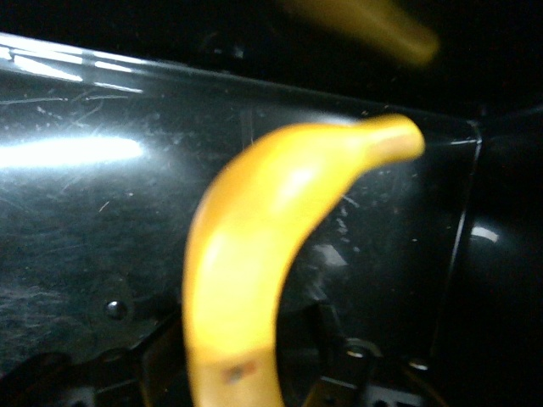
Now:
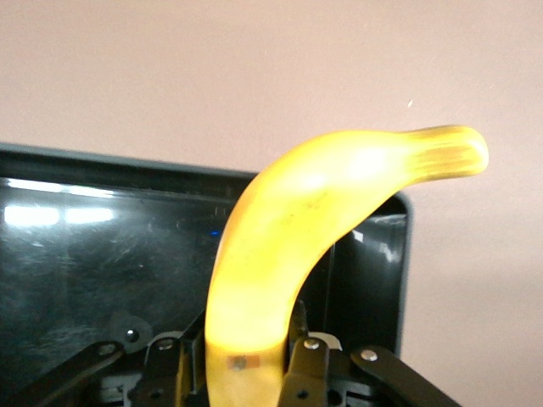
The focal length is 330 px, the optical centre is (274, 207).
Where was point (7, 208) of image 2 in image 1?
out of view
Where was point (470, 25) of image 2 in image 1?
out of view
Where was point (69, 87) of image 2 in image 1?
out of view
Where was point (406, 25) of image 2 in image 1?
out of view
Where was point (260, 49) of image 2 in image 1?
out of view
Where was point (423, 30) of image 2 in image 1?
out of view
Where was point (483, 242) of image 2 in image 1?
out of view
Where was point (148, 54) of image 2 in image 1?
out of view
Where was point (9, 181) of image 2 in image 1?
out of view
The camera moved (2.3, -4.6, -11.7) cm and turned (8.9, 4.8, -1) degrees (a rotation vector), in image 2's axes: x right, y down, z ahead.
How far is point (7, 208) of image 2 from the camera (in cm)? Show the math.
Same point in image 1: out of view, so can't triangulate
Estimated depth ~ 23.9 cm
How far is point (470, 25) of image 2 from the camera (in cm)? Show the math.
Same point in image 1: out of view, so can't triangulate
Estimated depth ~ 30.0 cm
